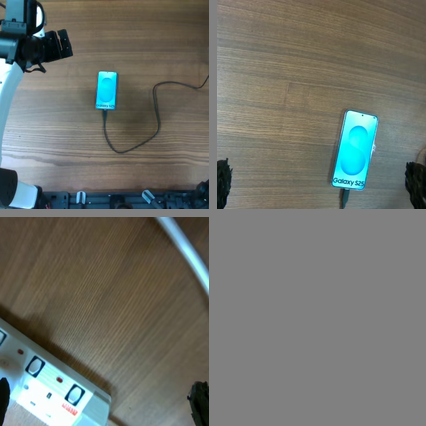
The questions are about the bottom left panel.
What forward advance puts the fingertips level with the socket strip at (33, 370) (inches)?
Looks like 3.6 inches.
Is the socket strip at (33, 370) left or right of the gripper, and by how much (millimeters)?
Approximately 74 millimeters left.
